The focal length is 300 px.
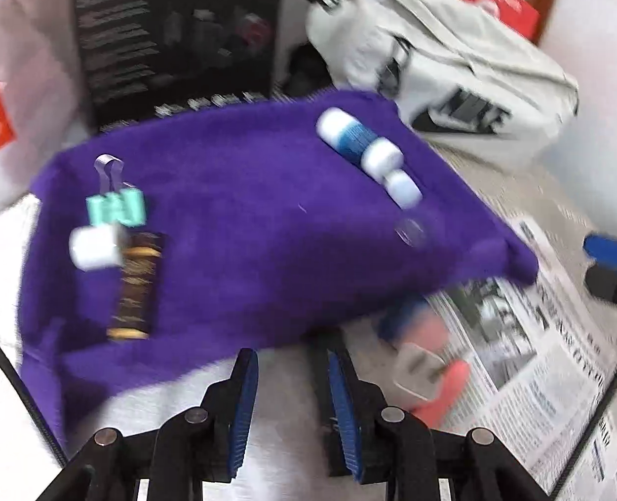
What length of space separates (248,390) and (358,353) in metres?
0.089

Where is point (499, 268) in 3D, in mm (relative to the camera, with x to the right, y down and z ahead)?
(154, 10, 208)

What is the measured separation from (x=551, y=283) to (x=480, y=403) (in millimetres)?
161

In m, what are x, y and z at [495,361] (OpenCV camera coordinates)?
(0.133, 0.074, 0.173)

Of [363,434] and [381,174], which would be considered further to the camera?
[381,174]

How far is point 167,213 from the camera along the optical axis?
0.205 meters

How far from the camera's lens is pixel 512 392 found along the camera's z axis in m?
0.159

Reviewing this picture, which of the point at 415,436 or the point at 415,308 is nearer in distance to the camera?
the point at 415,436

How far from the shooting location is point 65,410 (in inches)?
3.62

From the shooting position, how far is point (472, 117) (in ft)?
0.938

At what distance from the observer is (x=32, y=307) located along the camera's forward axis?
0.375ft

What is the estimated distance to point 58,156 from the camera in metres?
0.191

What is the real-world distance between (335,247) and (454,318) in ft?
0.320

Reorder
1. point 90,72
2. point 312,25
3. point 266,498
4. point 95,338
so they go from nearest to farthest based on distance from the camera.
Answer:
point 266,498 → point 95,338 → point 90,72 → point 312,25

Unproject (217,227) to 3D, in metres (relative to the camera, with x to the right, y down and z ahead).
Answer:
(-0.062, -0.017, 0.203)

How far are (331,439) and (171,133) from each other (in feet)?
0.863

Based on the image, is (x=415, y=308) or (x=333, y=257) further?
(x=333, y=257)

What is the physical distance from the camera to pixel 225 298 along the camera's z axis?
171 mm

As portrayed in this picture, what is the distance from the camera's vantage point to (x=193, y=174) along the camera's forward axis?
23.5cm

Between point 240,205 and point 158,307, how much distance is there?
96mm

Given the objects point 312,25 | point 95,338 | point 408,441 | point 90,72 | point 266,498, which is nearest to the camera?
point 408,441

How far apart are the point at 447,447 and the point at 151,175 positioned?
26.7 cm

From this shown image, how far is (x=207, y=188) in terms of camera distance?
22.6 centimetres
